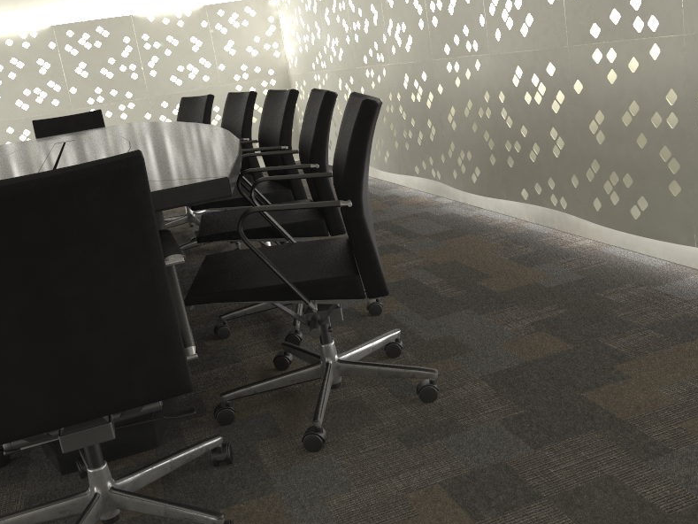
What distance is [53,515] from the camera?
5.16ft

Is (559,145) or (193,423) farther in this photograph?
(559,145)

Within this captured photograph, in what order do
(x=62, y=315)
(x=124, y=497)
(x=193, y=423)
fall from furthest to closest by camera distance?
(x=193, y=423), (x=124, y=497), (x=62, y=315)

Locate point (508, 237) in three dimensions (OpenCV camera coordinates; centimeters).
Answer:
(68, -10, 332)

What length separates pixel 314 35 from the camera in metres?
5.77

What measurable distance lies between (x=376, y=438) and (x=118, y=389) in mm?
652

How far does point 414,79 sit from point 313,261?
2.50 m

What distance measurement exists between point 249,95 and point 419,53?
95 cm

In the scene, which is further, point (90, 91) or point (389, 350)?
point (90, 91)

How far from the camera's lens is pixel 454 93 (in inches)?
150

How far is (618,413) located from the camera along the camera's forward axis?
173 centimetres

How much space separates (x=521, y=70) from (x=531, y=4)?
0.37 metres

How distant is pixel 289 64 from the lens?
6825 millimetres

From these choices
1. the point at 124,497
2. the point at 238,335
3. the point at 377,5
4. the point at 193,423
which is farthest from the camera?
the point at 377,5

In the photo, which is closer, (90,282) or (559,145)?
(90,282)

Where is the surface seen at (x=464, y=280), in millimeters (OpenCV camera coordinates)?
(421, 65, 2841)

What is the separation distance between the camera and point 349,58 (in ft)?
16.7

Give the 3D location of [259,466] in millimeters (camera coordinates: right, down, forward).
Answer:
(-199, 455, 1768)

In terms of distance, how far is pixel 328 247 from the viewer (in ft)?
6.69

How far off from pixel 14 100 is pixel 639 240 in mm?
5008

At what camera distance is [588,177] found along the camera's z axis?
3.02 meters

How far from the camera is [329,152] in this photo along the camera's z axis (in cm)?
601

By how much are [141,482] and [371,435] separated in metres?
0.52
